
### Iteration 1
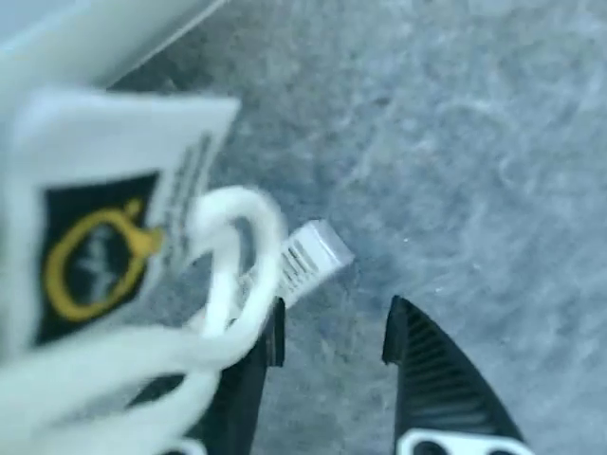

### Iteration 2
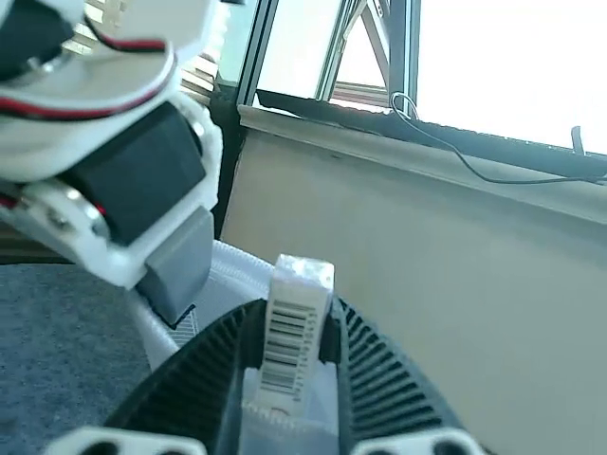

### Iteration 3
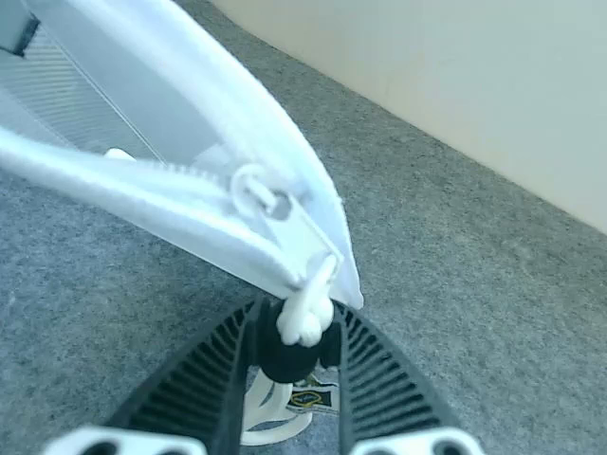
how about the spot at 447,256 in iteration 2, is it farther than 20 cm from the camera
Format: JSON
{"estimate": true}

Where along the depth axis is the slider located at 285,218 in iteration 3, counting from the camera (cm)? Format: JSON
{"estimate_cm": 11.8}

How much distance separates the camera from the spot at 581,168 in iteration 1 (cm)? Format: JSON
{"estimate_cm": 11.0}

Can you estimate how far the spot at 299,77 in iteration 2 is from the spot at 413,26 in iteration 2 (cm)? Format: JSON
{"estimate_cm": 27.6}

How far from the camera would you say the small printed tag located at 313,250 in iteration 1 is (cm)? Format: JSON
{"estimate_cm": 12.8}

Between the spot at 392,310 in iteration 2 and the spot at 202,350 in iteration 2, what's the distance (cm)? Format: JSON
{"estimate_cm": 41.6}

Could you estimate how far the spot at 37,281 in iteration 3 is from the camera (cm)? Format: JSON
{"estimate_cm": 24.1}

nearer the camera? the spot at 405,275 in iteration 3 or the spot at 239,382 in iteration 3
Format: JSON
{"estimate": "spot at 239,382 in iteration 3"}

